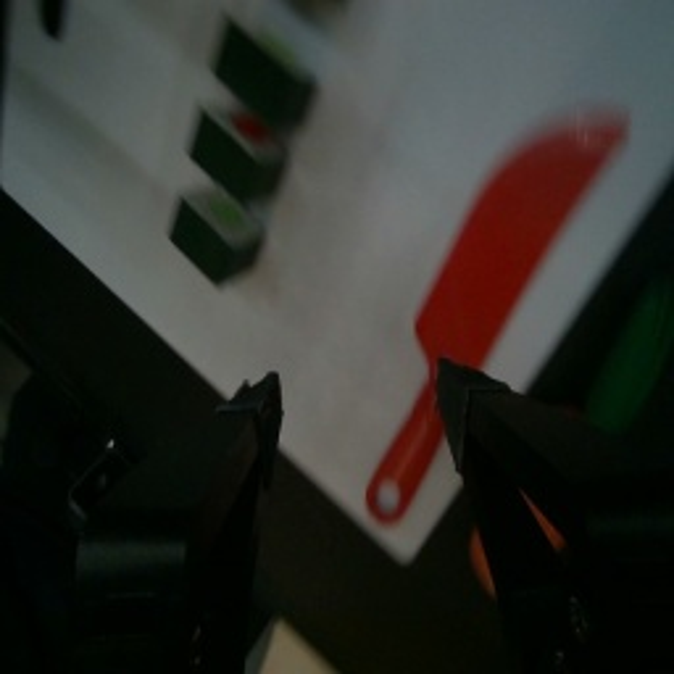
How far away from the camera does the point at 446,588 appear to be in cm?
26.2

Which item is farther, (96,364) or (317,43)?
(96,364)

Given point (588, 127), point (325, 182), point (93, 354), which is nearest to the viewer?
point (588, 127)

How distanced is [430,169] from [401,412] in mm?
109

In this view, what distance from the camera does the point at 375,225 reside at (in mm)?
246

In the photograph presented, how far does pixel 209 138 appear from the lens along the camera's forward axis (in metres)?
0.237

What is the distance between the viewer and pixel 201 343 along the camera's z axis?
0.301 metres

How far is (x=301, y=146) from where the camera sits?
0.835 ft

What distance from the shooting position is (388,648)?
28.2cm

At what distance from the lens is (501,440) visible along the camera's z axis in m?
0.099

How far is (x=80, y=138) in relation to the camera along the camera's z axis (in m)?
0.315

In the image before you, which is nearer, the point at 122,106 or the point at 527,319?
the point at 527,319

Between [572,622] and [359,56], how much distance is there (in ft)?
0.749

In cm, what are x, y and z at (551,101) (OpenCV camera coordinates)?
(10.7, -8.9, 20.6)

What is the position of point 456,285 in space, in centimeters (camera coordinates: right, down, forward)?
(6.6, -2.2, 23.3)

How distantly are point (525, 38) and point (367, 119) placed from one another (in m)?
0.086

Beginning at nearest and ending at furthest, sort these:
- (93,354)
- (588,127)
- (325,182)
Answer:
(588,127), (325,182), (93,354)

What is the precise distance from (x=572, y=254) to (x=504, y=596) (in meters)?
0.157

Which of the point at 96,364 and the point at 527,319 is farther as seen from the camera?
the point at 96,364

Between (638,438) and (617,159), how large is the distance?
0.107 metres

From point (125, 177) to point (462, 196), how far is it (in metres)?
0.243

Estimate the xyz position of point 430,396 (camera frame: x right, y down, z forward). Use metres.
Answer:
(0.054, 0.026, 0.246)

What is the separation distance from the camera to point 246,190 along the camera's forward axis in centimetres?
23.7
